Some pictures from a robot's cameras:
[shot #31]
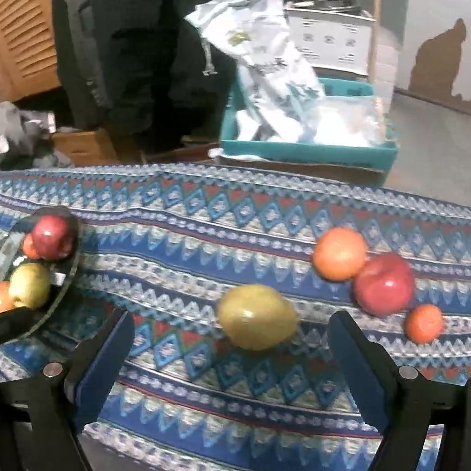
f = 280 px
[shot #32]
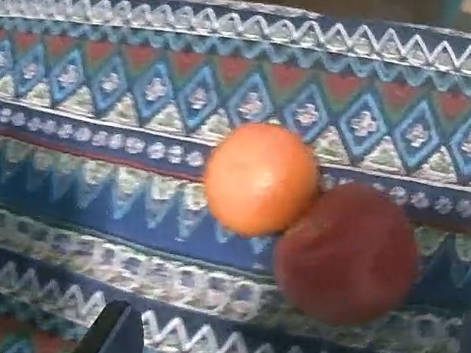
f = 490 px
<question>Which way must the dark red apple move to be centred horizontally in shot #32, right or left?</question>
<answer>Left</answer>
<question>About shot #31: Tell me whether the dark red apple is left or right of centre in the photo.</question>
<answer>Left</answer>
